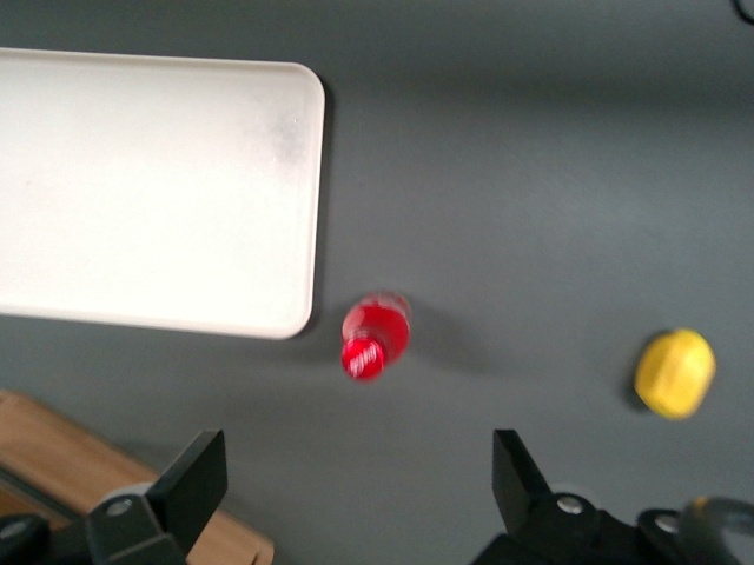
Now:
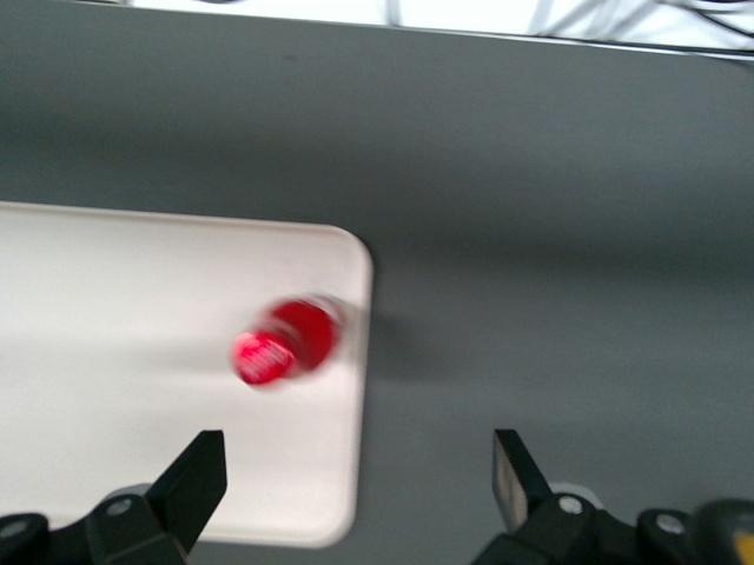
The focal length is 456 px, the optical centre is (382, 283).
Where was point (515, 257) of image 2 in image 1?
[458, 93]
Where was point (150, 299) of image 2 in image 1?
[142, 136]
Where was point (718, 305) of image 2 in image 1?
[651, 137]
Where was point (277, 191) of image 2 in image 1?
[246, 38]
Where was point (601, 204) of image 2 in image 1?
[541, 42]
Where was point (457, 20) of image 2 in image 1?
out of view
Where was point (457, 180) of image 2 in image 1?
[405, 23]
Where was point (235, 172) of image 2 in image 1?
[209, 22]
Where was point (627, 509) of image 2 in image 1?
[557, 322]
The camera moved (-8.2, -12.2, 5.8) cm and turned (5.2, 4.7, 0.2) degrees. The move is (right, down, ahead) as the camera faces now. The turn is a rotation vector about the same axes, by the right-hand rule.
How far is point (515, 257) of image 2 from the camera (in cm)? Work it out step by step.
Match in image 1: (458, 93)
Lens distortion: small
Corrected for the turn = (458, 93) rotated by (-5.2, -4.7, -0.2) degrees = (418, 141)
Shift in y = 141 - 257 = -116 px
Pixels from centre = 141 - 283 = -142 px
Depth = (focal length × move down - pixels from centre × move ahead) / shift = (456 × (-12.2) - (-142) × 5.8) / (-116) = (-5563.2 - (-823.6)) / (-116) = -4739.6 / (-116) = 40.9 cm
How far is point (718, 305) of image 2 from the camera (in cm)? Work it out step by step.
Match in image 1: (651, 137)
Lens distortion: small
Corrected for the turn = (651, 137) rotated by (-5.2, -4.7, -0.2) degrees = (597, 186)
Shift in x = 597 - 718 = -121 px
Pixels from centre = 597 - 382 = 215 px
Depth = (focal length × move right - pixels from centre × move ahead) / shift = (456 × (-8.2) - 215 × 5.8) / (-121) = (-3739.2 - 1247) / (-121) = -4986.2 / (-121) = 41.2 cm
